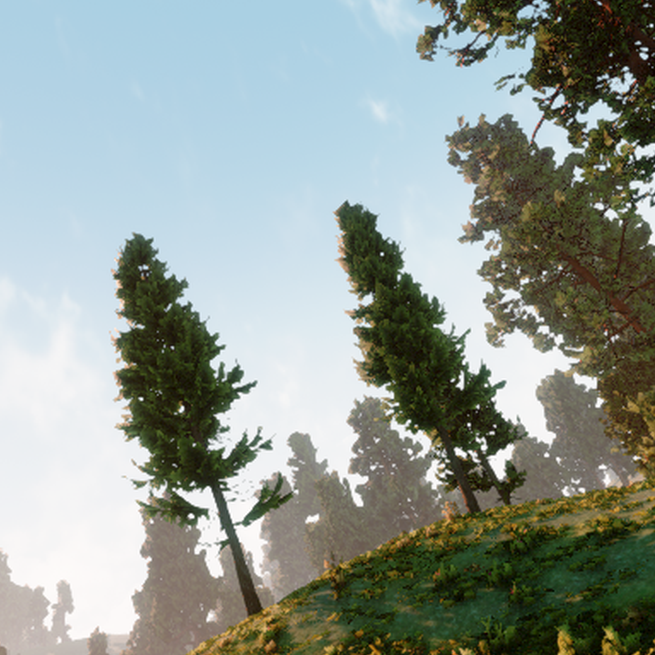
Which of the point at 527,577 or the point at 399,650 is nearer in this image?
the point at 399,650

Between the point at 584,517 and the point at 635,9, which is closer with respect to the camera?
the point at 584,517

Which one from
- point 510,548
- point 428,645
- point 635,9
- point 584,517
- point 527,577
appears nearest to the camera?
point 428,645

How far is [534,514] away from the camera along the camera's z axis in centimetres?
1525

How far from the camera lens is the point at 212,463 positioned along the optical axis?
16.6m

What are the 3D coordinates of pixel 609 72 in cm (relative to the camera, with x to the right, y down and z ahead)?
(1488, -1323, 3093)

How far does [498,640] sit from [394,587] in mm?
4316

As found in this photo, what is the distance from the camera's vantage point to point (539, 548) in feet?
40.6

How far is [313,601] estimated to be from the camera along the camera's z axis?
13860mm

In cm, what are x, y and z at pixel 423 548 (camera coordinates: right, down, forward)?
(268, 630, 1487)

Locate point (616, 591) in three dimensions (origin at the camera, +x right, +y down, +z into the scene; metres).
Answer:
(4.91, 4.54, 9.02)

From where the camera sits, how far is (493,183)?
6882 cm

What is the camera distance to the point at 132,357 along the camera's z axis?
65.5ft

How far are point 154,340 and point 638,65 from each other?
81.7 feet

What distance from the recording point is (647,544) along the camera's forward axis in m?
10.2

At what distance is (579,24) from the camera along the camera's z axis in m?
25.1

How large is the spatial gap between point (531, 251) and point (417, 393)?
5037 centimetres

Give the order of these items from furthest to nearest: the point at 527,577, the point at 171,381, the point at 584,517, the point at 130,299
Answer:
the point at 130,299, the point at 171,381, the point at 584,517, the point at 527,577

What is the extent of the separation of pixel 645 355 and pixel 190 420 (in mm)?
47535

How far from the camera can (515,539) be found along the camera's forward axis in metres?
12.6

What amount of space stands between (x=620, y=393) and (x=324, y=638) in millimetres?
56468

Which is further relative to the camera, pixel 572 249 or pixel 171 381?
pixel 572 249

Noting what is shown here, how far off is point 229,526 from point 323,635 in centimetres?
682
